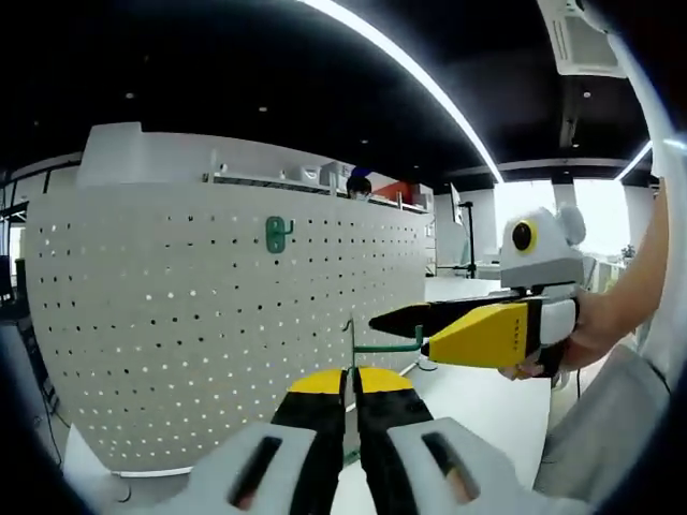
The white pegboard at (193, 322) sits 19.6cm from the camera.
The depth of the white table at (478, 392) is 35.6cm.
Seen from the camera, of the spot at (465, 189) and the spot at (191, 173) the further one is the spot at (465, 189).
